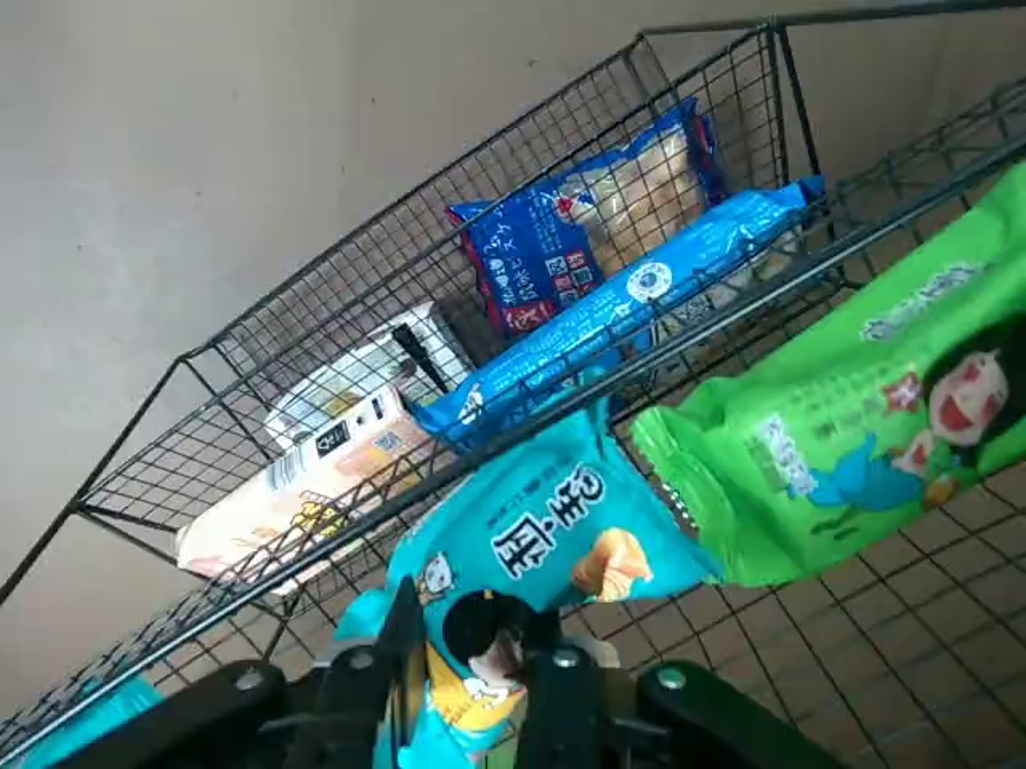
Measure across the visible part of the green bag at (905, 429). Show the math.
Physical size ≈ 4.8 cm
Edges: (829, 314), (950, 497)
Size in pixels = √((950 - 829)² + (497 - 314)²) = 219 px
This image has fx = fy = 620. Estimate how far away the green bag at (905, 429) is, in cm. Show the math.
Distance from the camera = focal length × physical size / size in pixels = 620 × 4.8 / 219 = 13.6 cm
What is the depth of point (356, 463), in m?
0.33
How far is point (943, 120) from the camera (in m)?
0.47
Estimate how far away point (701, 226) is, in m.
0.31
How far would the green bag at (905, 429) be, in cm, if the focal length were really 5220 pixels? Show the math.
Distance from the camera = focal length × physical size / size in pixels = 5220 × 4.8 / 219 = 114.4 cm
